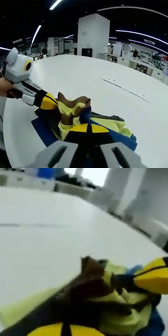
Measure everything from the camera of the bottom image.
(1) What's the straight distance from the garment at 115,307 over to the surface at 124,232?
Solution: Approx. 54.8 centimetres
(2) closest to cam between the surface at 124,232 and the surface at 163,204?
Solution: The surface at 124,232
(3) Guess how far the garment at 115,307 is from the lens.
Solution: Approx. 14.3 centimetres
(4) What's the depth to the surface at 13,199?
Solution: Approx. 55.7 centimetres
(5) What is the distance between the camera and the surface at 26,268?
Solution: Approx. 22.7 centimetres
